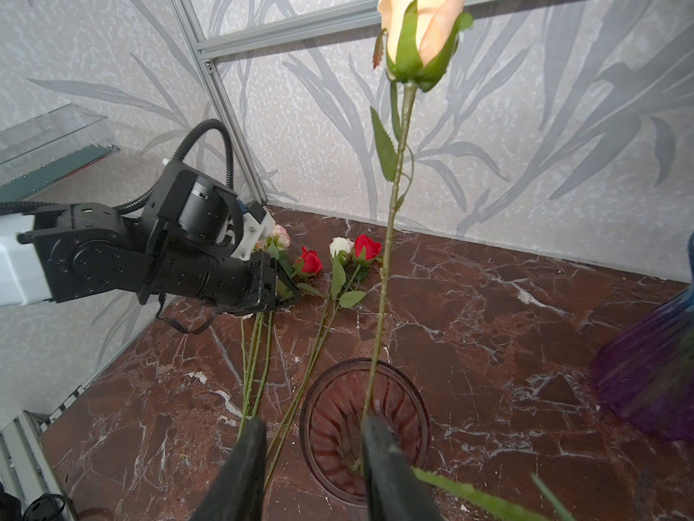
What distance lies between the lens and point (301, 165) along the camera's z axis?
0.770m

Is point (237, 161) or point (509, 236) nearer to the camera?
point (509, 236)

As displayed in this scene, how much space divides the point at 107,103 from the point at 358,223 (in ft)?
1.920

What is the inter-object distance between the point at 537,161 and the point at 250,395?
59.3 centimetres

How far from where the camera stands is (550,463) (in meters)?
0.371

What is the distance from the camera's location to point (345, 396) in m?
0.261

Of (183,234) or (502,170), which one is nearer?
(183,234)

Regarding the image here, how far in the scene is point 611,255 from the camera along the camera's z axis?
551 mm

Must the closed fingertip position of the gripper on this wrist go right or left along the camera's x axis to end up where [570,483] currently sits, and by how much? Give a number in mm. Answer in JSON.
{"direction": "right", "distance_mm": 258}

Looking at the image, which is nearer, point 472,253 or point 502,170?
point 502,170

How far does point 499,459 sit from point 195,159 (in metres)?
0.823

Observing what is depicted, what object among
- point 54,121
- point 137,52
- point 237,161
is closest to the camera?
point 54,121

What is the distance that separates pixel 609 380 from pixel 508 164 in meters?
0.328

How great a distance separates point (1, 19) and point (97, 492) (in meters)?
0.709

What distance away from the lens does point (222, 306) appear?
0.367 meters

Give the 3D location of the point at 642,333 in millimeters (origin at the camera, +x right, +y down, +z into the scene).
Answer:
(312, 73, 356)

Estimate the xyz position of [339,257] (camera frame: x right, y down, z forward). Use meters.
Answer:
(-0.019, -0.005, 0.610)

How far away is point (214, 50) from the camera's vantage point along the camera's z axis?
63.2cm

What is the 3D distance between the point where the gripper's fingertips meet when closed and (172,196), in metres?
0.251

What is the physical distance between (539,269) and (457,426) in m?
0.306

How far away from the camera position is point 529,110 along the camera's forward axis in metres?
0.481

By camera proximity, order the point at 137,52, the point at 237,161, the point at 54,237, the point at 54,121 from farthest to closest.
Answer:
the point at 237,161
the point at 137,52
the point at 54,121
the point at 54,237

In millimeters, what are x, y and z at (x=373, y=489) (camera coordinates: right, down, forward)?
(6, 56, 77)

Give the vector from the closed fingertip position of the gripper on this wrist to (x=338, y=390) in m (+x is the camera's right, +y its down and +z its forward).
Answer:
(0.004, 0.056, 0.165)

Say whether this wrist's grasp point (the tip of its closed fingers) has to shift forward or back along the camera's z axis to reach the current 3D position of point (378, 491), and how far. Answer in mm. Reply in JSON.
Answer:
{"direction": "back", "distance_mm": 21}

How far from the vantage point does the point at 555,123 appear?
0.478 meters

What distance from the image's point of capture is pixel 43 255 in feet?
0.638
